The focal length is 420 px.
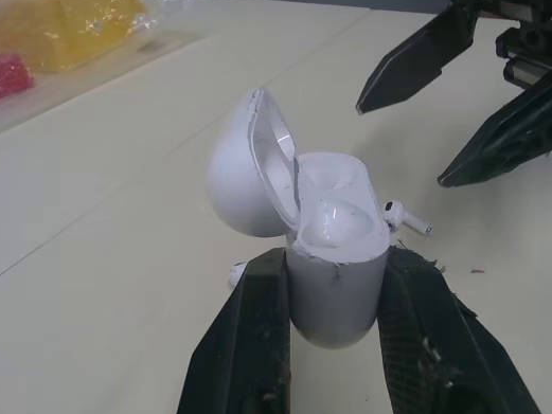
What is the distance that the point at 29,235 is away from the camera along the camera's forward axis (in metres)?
0.252

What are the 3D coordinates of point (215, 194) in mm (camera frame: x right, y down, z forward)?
(-13, -3, 89)

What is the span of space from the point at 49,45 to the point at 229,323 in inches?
18.85

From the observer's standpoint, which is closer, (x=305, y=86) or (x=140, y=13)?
(x=305, y=86)

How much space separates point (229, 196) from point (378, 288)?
3.6 centimetres

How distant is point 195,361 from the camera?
6.5 centimetres

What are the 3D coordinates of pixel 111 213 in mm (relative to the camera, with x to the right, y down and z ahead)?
(-101, 4, 263)

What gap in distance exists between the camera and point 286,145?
0.101 metres

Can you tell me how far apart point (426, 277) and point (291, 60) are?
396 millimetres

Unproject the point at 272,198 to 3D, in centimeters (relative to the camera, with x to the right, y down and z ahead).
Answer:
(0.0, -0.2, 8.7)

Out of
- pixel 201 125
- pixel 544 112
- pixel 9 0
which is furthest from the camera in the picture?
pixel 9 0

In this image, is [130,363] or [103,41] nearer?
[130,363]

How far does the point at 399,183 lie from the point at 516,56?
94 millimetres

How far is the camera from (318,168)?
3.81 inches

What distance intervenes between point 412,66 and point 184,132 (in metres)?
0.189

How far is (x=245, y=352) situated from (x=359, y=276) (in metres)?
0.026

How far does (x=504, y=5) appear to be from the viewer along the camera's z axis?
6.92 inches

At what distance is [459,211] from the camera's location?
232 mm

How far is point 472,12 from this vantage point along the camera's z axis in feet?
0.648

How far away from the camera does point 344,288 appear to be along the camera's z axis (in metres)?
0.078

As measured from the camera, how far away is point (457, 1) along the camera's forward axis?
20.1cm

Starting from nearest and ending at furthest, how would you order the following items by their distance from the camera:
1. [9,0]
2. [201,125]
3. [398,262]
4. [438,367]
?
1. [438,367]
2. [398,262]
3. [201,125]
4. [9,0]

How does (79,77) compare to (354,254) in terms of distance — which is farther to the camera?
(79,77)
